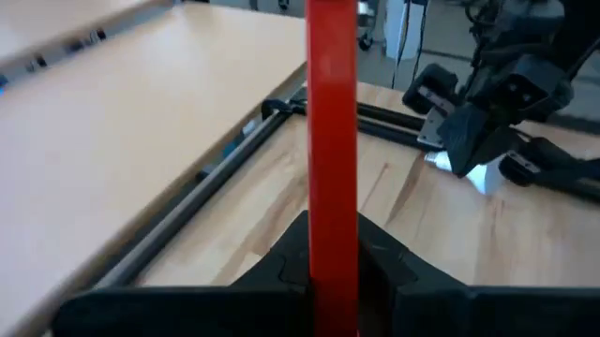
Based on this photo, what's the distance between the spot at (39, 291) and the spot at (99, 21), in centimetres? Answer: Just about 100.3 centimetres.
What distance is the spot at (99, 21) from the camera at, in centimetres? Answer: Its depth is about 106.2 centimetres.
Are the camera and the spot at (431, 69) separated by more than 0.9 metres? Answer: Nope.
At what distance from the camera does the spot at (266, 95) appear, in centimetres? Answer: Somewhere near 76.8 centimetres.
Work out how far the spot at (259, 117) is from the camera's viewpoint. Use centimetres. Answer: 73.6 centimetres, roughly.
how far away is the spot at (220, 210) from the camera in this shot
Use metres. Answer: 0.530 metres.
